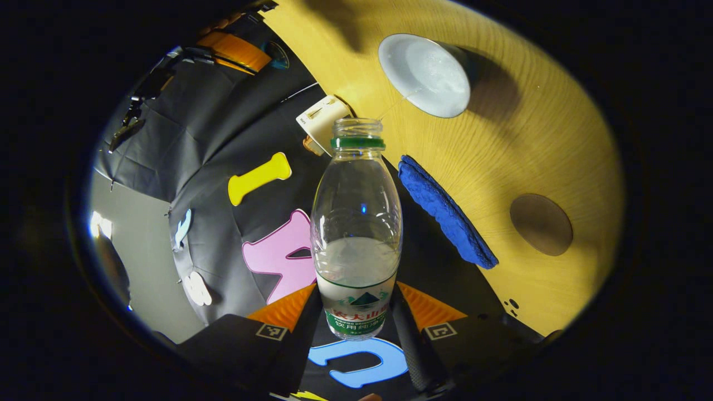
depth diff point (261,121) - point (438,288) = 5.0 in
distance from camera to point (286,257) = 18.3 in
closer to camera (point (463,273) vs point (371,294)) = Point (371,294)
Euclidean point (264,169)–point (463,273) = 28.5 in
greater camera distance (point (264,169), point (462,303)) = Point (264,169)
